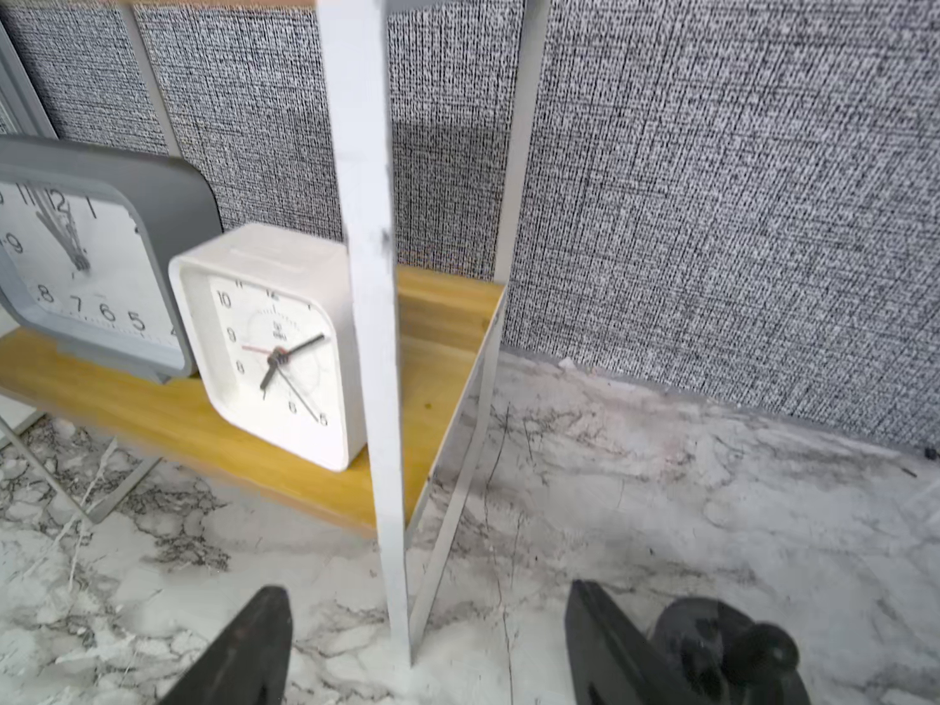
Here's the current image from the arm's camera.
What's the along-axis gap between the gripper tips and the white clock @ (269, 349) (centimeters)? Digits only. 11.3
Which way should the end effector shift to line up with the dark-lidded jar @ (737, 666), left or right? right
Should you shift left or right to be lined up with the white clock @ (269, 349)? left
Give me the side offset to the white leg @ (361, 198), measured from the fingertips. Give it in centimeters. 1.4 left
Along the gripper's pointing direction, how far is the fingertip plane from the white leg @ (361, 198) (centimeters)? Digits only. 2.4
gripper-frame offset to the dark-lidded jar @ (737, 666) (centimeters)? 12.8 right, 9.4 down and 4.5 forward
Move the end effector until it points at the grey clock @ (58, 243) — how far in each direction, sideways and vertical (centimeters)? 19.3 left and 4.4 up
